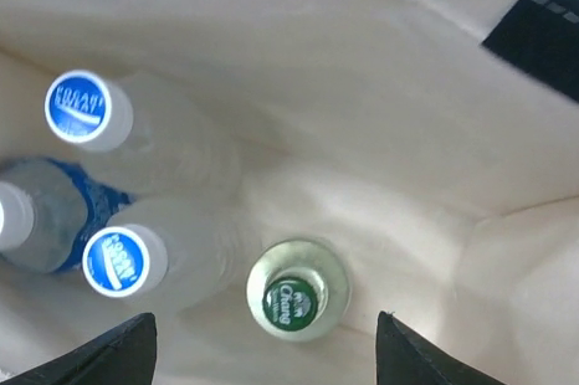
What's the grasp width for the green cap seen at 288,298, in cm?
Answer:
2.6 cm
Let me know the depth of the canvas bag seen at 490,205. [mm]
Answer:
327 mm
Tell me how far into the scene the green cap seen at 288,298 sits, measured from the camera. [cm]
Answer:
23.5 cm
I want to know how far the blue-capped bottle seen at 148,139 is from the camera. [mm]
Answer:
240 mm
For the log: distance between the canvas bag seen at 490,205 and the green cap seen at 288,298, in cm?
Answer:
17.4 cm
